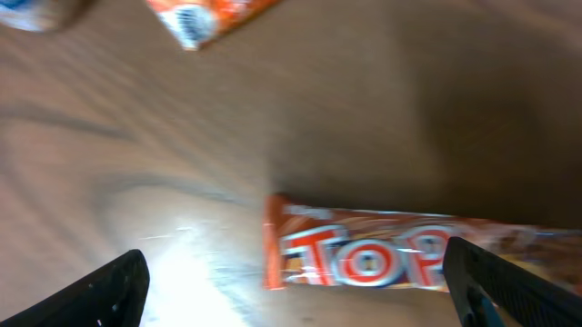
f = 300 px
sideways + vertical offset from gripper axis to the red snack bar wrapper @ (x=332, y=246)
23 mm to the right, 32 mm down
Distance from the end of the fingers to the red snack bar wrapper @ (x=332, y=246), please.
63 mm
